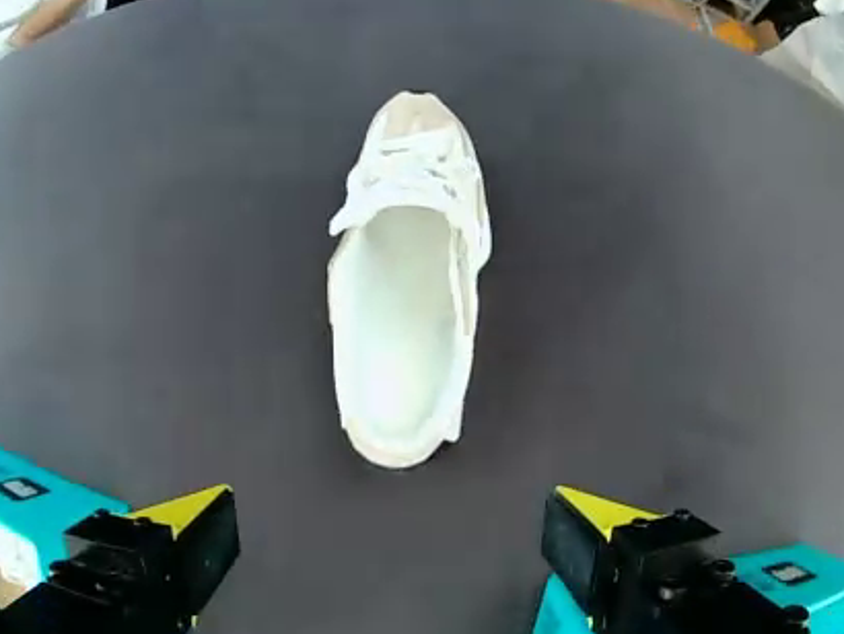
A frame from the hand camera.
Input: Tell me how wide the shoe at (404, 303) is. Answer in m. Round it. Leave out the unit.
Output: 0.09
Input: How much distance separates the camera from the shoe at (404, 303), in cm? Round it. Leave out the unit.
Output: 26
